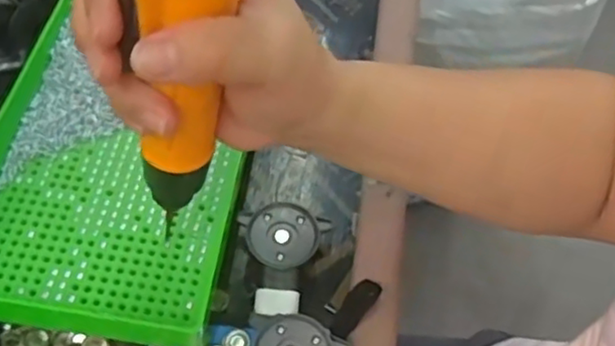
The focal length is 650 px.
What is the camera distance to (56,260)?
363 mm

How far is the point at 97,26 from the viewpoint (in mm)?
219

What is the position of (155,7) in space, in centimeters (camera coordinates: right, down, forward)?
(-4.9, -5.3, 21.2)

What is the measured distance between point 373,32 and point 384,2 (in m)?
0.040

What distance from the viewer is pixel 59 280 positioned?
0.356m

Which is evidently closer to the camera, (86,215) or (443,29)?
(86,215)

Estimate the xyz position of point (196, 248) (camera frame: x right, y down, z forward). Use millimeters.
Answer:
(-64, 44, 374)

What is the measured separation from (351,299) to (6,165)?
22.1cm

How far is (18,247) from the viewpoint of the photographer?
367 mm

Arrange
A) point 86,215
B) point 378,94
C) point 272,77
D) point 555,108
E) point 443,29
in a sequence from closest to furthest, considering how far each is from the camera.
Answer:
point 272,77, point 378,94, point 555,108, point 86,215, point 443,29

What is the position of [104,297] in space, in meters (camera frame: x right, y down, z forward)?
(-0.110, 0.068, 0.353)

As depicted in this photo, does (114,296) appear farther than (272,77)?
Yes

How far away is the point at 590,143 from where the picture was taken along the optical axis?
322 millimetres

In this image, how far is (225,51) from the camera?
0.214 m

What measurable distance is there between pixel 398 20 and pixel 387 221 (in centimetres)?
18.0

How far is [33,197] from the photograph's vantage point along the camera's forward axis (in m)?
0.386

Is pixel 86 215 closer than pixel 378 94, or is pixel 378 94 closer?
pixel 378 94

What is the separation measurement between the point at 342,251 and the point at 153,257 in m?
0.116

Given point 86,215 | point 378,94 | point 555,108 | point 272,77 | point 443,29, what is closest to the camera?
point 272,77

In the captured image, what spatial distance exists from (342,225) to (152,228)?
122 mm

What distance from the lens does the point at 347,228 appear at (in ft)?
1.377

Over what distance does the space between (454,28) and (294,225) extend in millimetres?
418

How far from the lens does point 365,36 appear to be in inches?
19.58
